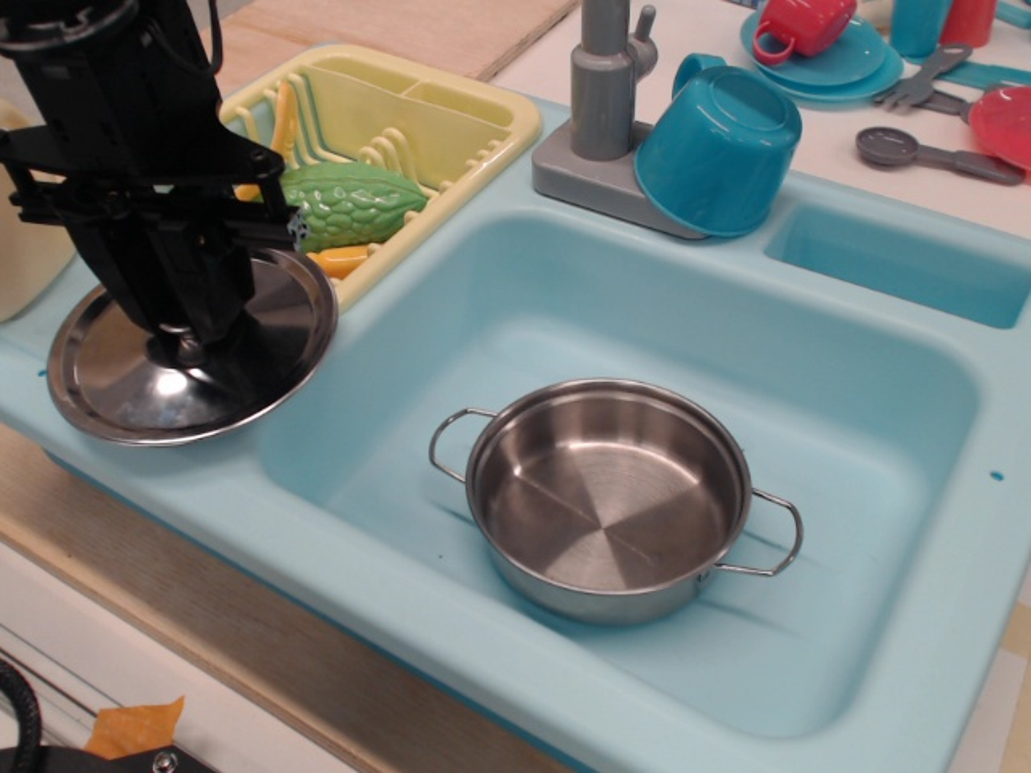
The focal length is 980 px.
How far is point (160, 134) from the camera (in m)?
0.28
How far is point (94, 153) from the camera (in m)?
0.28
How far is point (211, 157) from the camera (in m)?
0.28
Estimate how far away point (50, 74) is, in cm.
26.3
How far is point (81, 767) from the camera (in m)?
0.26
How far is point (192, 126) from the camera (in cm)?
29.7
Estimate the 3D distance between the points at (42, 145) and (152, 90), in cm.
4.9
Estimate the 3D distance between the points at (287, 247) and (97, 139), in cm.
6.0
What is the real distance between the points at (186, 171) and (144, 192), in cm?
3.6
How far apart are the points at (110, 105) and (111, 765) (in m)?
0.18
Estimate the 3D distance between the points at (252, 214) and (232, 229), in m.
0.008
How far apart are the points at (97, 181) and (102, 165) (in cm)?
0.5
